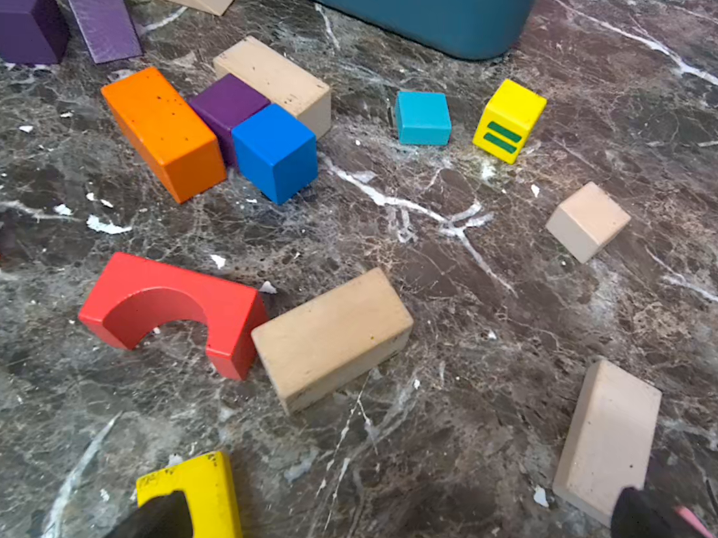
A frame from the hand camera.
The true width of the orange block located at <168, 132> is 3.2 cm.
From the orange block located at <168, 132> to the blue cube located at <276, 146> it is 5.2 cm.
